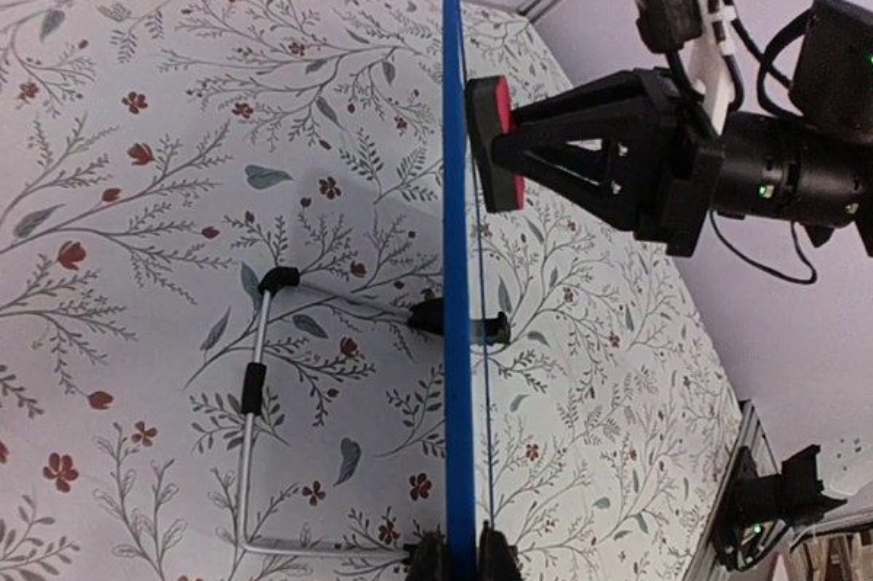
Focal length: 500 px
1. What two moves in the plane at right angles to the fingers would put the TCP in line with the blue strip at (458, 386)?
Centering the claw on the blue strip at (458, 386) means moving it 0.001 m left and 0.027 m up.
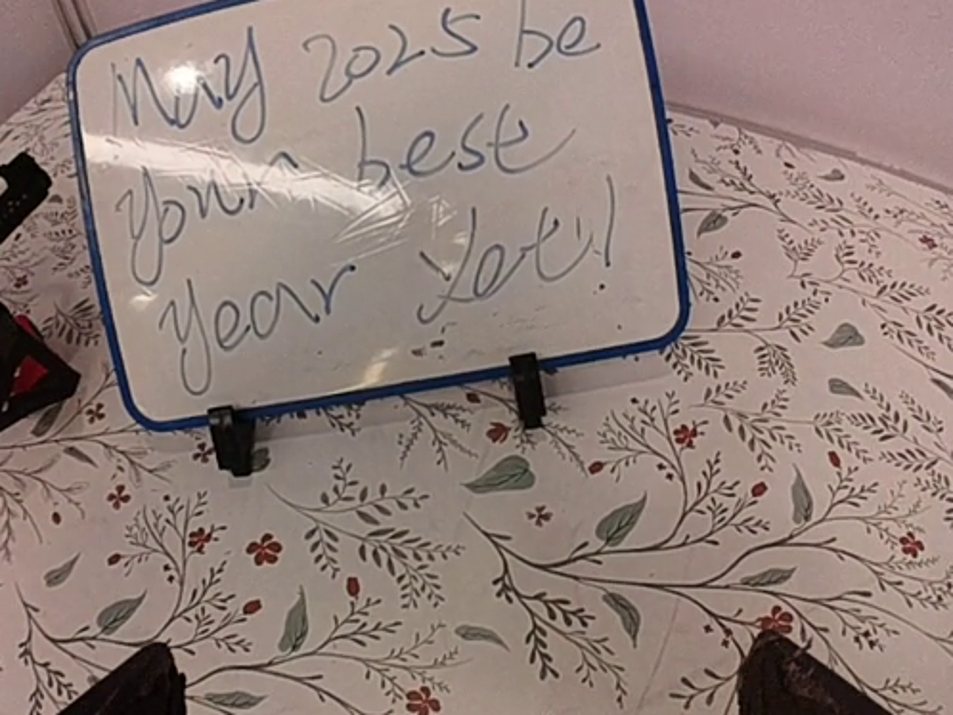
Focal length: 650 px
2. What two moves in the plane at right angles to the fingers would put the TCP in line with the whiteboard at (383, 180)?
Centering the claw on the whiteboard at (383, 180) means moving it 0.033 m left and 0.031 m up.
